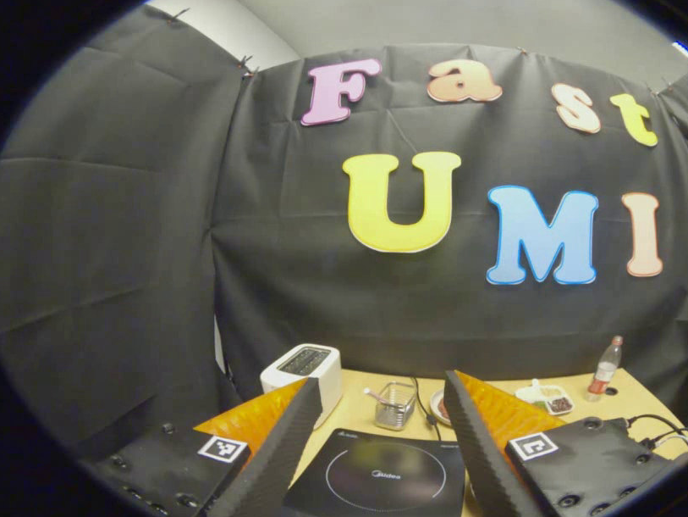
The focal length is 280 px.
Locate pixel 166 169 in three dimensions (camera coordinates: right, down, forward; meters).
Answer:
(-0.623, -0.340, 0.737)

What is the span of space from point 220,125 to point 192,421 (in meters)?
1.330

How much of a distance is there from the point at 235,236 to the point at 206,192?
23.0 centimetres

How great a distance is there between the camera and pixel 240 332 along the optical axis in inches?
38.63

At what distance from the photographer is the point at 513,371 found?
0.687 metres

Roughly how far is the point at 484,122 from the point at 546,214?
377 millimetres

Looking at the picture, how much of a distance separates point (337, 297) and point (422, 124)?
0.696 m

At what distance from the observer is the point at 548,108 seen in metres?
0.562

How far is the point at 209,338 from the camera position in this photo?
0.912 meters

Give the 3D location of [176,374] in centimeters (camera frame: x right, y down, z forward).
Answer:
(-61.1, 45.2, 74.1)

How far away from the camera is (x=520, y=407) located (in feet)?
0.275

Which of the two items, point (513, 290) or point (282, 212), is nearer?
point (513, 290)

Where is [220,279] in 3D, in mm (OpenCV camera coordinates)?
(-485, 89, 978)

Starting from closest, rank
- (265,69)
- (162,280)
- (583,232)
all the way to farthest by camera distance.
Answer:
(583,232), (162,280), (265,69)

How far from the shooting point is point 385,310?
82.4 cm

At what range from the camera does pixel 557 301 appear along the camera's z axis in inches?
24.26

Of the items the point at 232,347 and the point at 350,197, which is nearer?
the point at 350,197

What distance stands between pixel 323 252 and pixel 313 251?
37 mm

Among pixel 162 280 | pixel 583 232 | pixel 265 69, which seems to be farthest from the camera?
pixel 265 69

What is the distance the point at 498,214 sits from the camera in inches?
26.49

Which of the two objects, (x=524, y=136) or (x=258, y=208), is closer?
(x=524, y=136)

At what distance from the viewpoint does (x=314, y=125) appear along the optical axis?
0.856 metres

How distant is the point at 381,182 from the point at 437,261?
315mm
